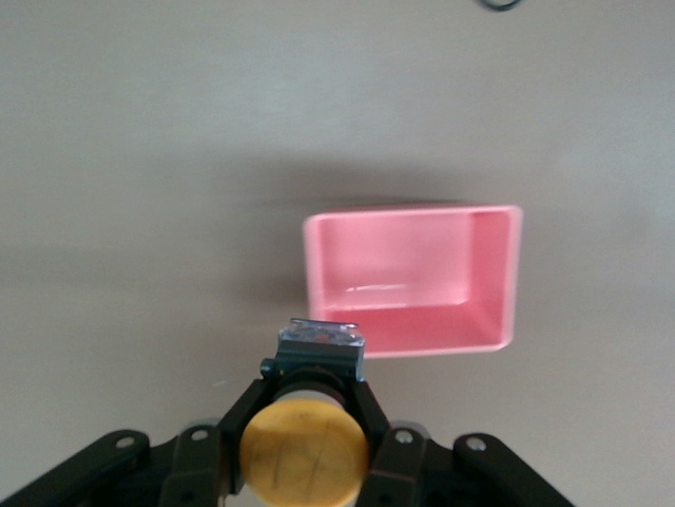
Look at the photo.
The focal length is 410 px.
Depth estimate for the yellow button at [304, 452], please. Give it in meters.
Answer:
0.124 m
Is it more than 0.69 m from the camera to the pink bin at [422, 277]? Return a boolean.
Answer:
false
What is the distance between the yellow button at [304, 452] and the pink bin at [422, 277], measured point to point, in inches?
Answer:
10.0 in
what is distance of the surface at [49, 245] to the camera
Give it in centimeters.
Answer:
33.9 cm
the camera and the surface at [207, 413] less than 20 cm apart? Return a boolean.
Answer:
false
